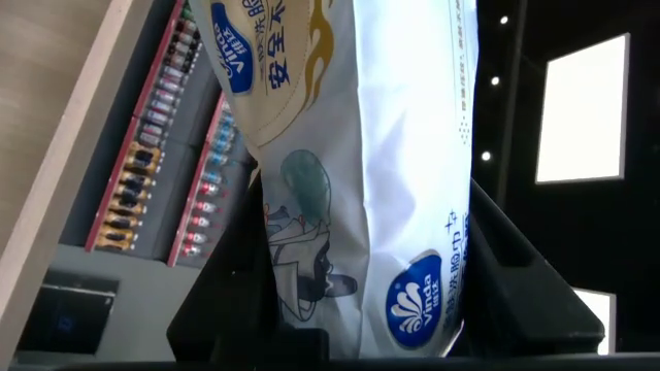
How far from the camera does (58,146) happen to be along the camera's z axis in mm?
404

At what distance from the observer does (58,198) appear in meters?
0.39
